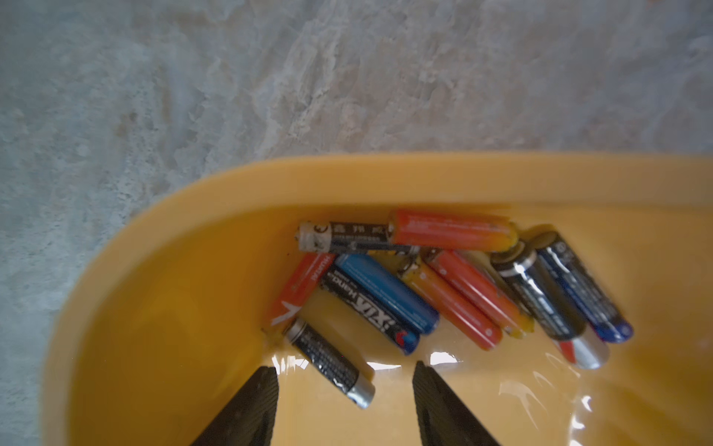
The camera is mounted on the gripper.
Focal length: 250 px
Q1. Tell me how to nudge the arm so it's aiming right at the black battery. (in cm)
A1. Approximately 0.8 centimeters left and 0.1 centimeters up.

